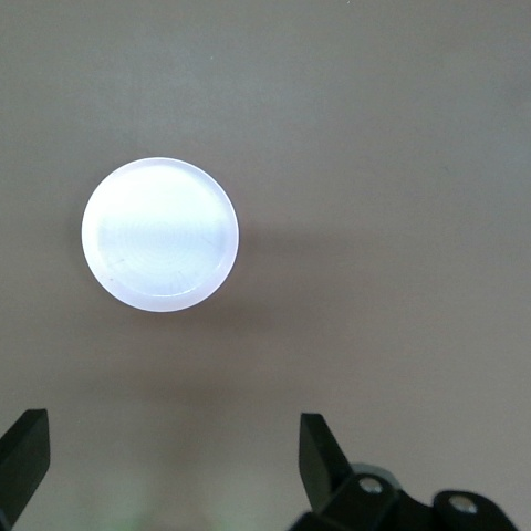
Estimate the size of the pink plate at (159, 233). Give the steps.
Real size ~ 18.7 cm
Opposite edges: (104, 178), (216, 290)
Size in pixels = sqrt((216 - 104)**2 + (290 - 178)**2) = 158 px
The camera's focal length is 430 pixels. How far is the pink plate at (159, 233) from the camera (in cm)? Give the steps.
Distance from the camera = focal length * real size / size in pixels = 430 * 18.7 / 158 = 50.9 cm
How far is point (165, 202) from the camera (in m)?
0.515
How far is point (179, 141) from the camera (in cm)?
49.9
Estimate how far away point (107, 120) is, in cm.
49.2
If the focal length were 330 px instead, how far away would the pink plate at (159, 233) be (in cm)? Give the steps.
Distance from the camera = focal length * real size / size in pixels = 330 * 18.7 / 158 = 39.1 cm
